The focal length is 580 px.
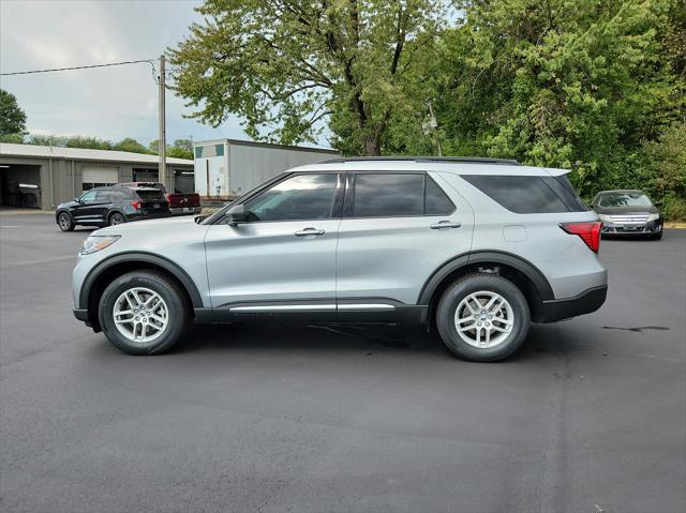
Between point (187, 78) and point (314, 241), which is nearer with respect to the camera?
point (314, 241)

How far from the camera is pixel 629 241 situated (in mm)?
16703

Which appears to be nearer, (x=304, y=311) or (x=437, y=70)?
(x=304, y=311)

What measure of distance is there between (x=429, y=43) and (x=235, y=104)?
916 cm

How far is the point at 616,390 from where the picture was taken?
14.4ft

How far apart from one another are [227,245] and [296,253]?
627 mm

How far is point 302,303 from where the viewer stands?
5.09 meters

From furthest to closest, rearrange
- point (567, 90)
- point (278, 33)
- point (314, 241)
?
point (278, 33) > point (567, 90) > point (314, 241)

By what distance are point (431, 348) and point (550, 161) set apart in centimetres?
1814

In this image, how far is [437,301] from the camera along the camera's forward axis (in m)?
5.19

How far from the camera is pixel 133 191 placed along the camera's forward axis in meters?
20.2

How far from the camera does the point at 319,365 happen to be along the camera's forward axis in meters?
4.99

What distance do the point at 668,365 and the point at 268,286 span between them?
3.53 meters

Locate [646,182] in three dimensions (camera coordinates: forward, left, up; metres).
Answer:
(25.55, -13.39, 3.26)

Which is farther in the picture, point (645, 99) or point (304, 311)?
point (645, 99)

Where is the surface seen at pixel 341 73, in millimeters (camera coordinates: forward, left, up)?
(23391, 65, 7396)

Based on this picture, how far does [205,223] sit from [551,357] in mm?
3386

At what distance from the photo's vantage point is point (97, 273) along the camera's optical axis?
17.4 ft

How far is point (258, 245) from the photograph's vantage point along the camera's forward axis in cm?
514

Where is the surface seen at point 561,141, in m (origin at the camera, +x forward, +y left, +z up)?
(21.97, -8.27, 4.35)

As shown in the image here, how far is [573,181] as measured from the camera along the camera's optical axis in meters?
23.7

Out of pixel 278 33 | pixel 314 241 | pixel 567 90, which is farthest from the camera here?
pixel 278 33

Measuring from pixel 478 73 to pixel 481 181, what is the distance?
21.3 m
